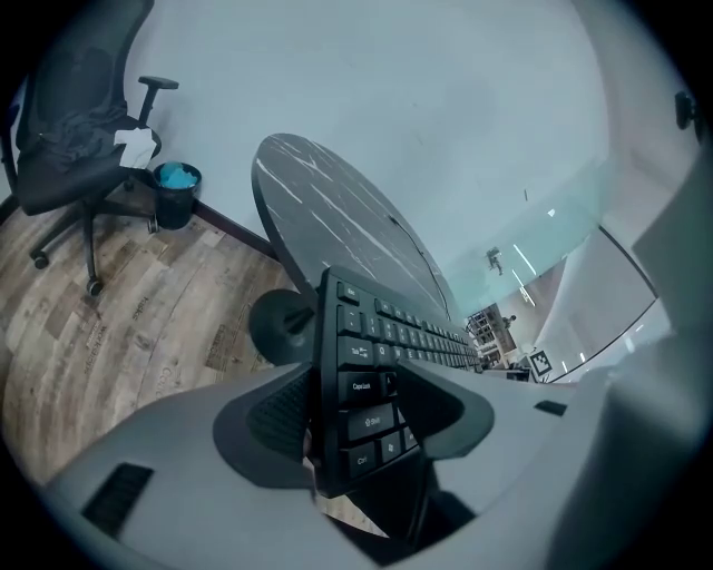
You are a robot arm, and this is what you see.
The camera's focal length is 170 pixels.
**Which is the more faraway one, point column 446, row 307 or point column 479, row 209?
(1) point column 479, row 209 (2) point column 446, row 307**
1

**Point column 393, row 222 — depth?
(1) 28.8 centimeters (2) 52.1 centimeters (3) 16.0 centimeters**
2

**Work out how far point column 456, row 274 is from point column 393, row 222.
(1) 92.9 centimeters (2) 65.5 centimeters**
1

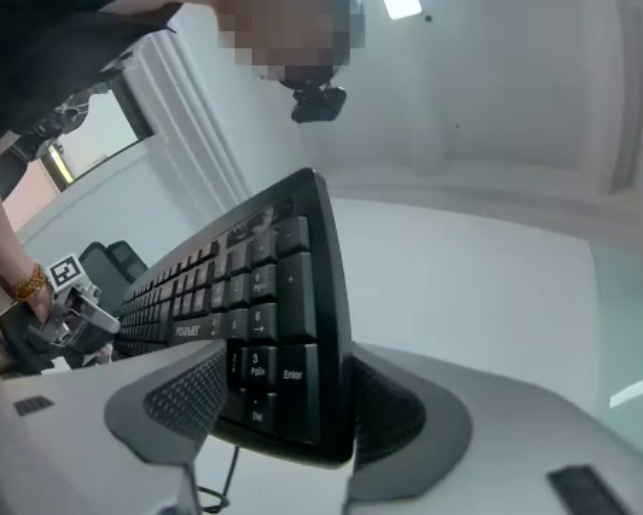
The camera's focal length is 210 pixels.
**Which is the more faraway one, point column 300, row 226 or point column 360, row 202?
(1) point column 300, row 226 (2) point column 360, row 202**
2

**Point column 134, row 124 — depth?
(1) 121.7 centimeters (2) 202.7 centimeters (3) 73.0 centimeters (4) 43.8 centimeters**
1

**Work out how far point column 158, row 376 is from point column 300, row 226.
(1) 9.2 centimeters (2) 19.5 centimeters**
1

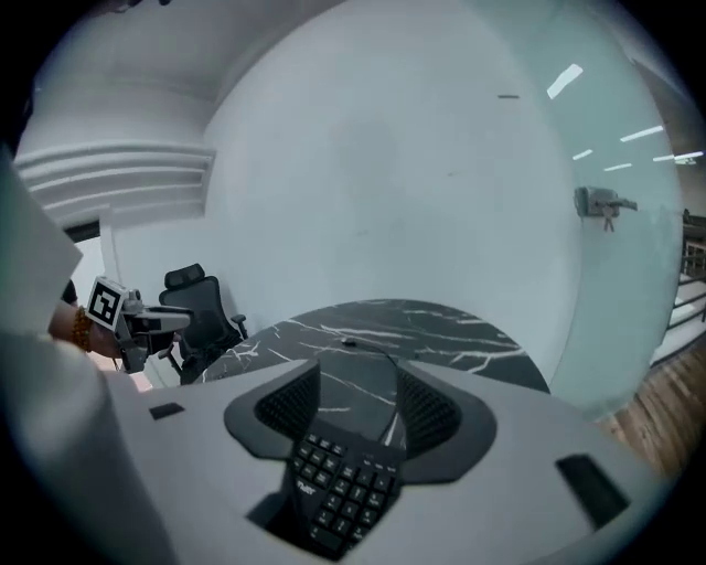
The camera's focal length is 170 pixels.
**Which is the more faraway one, point column 409, row 340 or point column 472, row 214?
(1) point column 409, row 340 (2) point column 472, row 214**
2

**Point column 500, row 322 — depth?
(1) 50.0 centimeters (2) 208.1 centimeters (3) 129.4 centimeters (4) 80.4 centimeters**
1

**Work out how far point column 472, row 214 is from point column 214, row 266.
(1) 213.6 centimeters (2) 455.4 centimeters (3) 100.2 centimeters (4) 970.7 centimeters**
1

